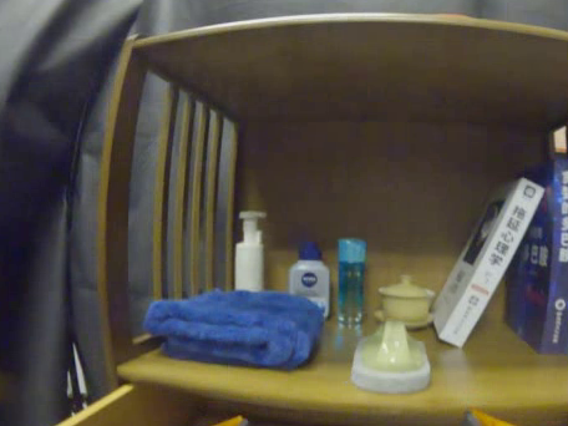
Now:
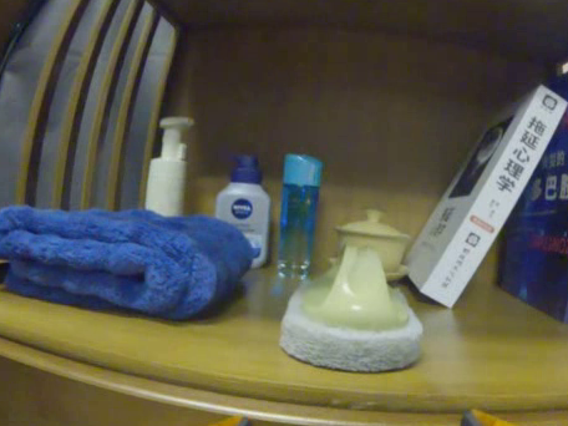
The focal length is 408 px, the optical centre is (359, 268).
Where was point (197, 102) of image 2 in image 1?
[261, 186]
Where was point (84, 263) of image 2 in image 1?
[228, 340]
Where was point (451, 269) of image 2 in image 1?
[459, 321]
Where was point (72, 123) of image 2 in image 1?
[179, 227]
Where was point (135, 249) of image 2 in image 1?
[260, 331]
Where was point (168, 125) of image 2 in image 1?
[247, 217]
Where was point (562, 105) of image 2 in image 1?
[539, 192]
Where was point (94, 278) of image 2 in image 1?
[235, 348]
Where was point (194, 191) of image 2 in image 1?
[270, 263]
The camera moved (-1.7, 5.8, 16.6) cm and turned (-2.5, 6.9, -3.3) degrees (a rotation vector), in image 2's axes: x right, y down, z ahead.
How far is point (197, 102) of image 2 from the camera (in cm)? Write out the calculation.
Match in image 1: (261, 186)
Lens distortion: too large to triangulate
Depth by eye ≈ 47.9 cm
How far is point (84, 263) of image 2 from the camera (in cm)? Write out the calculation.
Match in image 1: (228, 340)
Lens distortion: too large to triangulate
Depth by eye ≈ 20.4 cm
